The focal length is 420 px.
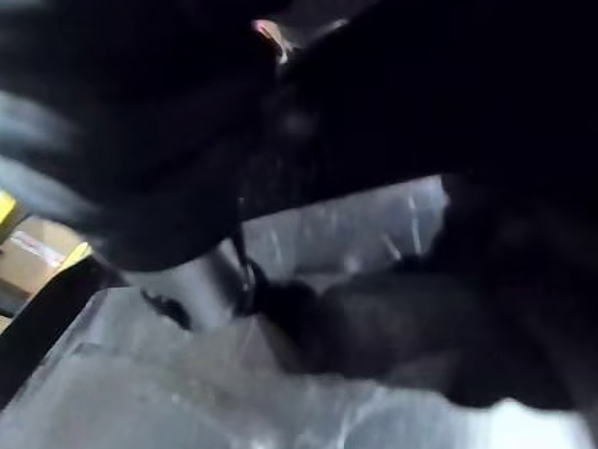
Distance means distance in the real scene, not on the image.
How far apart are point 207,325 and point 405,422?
0.167 feet

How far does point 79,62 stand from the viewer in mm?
63

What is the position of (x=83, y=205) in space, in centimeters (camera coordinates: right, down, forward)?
(-3.6, -0.3, 7.4)

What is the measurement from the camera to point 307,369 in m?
0.100

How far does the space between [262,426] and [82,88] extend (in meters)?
0.076

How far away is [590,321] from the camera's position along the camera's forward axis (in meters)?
0.072

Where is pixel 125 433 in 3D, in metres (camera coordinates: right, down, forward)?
(-0.044, 0.054, 0.113)

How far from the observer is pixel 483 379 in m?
0.073

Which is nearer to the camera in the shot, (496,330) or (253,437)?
(496,330)

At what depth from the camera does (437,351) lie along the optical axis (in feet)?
0.242

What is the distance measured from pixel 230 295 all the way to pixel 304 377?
0.084ft

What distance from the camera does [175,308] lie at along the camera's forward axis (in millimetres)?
99

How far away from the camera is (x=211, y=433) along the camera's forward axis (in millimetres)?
101

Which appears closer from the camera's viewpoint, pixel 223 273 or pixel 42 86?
pixel 42 86

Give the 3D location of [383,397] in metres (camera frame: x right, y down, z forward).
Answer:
(0.017, 0.035, 0.087)

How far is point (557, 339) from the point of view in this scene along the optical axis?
7.3cm

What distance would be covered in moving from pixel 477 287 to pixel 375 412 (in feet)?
0.108

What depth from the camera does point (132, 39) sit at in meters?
0.062

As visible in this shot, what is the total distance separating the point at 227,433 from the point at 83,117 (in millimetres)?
73

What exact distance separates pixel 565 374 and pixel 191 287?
74 mm
